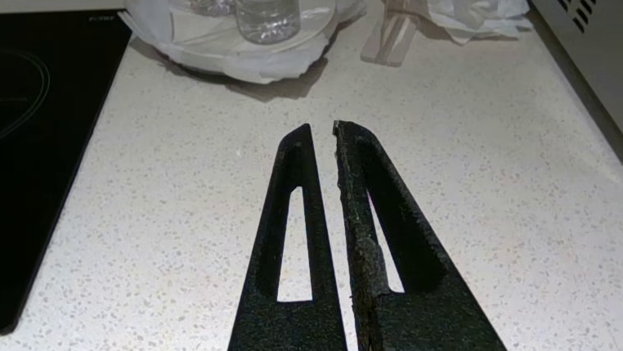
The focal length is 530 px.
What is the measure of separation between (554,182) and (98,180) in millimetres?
385

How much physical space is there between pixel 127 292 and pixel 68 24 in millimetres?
395

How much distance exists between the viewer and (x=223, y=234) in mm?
407

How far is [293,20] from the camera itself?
0.536 m

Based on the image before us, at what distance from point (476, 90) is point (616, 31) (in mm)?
129

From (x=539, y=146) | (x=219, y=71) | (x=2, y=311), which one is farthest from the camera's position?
(x=219, y=71)

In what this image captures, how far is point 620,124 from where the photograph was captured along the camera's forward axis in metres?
0.455

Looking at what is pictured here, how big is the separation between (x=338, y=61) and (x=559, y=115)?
0.739 feet

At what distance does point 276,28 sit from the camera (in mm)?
532

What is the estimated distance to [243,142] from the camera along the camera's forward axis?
47.8 cm

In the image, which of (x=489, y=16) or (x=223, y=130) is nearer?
(x=223, y=130)

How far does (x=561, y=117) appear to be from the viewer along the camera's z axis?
50.3 cm

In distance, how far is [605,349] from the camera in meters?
0.345

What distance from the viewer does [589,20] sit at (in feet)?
1.609

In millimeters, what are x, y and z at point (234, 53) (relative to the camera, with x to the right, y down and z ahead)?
(-78, -121, 516)

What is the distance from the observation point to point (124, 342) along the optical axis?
346 millimetres

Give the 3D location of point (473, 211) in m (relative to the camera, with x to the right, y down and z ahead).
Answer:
(0.127, 0.028, 0.423)

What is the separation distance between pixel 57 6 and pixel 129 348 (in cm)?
49.1

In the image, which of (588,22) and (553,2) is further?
(553,2)

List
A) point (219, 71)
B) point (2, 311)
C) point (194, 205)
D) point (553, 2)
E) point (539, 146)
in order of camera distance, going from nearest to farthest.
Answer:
point (2, 311) < point (194, 205) < point (539, 146) < point (219, 71) < point (553, 2)

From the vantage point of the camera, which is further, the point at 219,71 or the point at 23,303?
the point at 219,71

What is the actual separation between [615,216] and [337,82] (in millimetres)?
274

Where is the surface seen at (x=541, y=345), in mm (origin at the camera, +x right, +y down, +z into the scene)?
(147, 109, 347)
